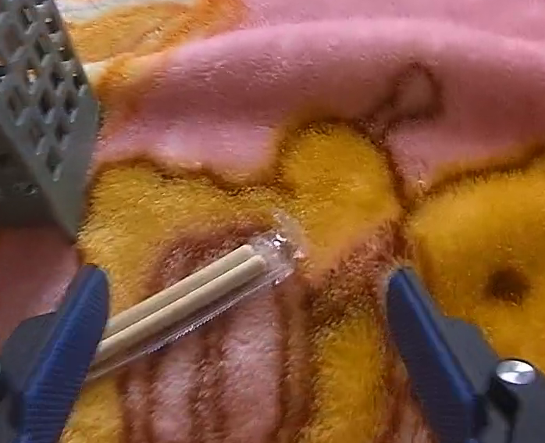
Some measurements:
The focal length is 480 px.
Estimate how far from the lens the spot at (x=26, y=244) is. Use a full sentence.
Along the camera's viewing axis, the spot at (x=26, y=244) is 16.6 cm out.
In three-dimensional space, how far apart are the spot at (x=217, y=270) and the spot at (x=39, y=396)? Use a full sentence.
The straight-line distance between the spot at (x=217, y=270) and the spot at (x=39, y=396) is 7.6 cm.
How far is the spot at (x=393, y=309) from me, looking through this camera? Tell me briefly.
The spot at (x=393, y=309) is at a depth of 11.7 cm.
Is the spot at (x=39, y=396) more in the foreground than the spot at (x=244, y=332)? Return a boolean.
True
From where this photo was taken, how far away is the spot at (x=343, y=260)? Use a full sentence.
Seen from the camera, the spot at (x=343, y=260) lies at a depth of 14.7 cm.
